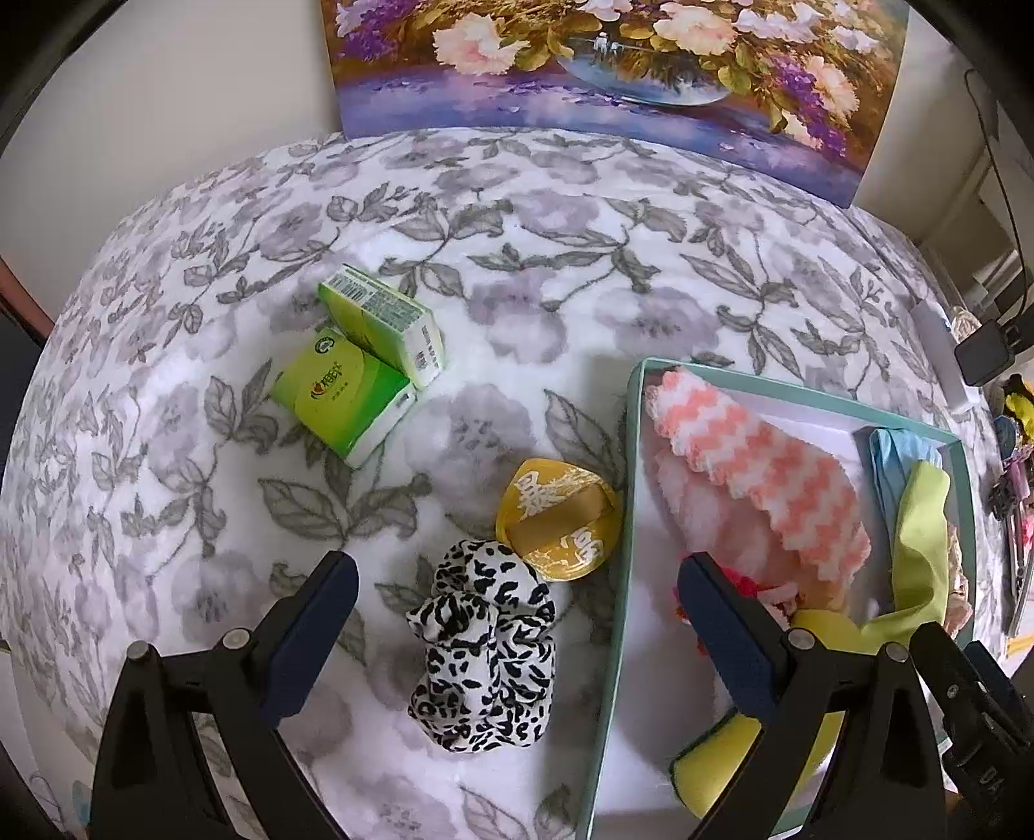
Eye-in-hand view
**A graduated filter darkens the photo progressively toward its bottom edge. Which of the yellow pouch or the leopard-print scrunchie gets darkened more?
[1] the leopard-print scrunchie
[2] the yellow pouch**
[1]

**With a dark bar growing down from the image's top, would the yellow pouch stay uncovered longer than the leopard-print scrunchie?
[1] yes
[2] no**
[2]

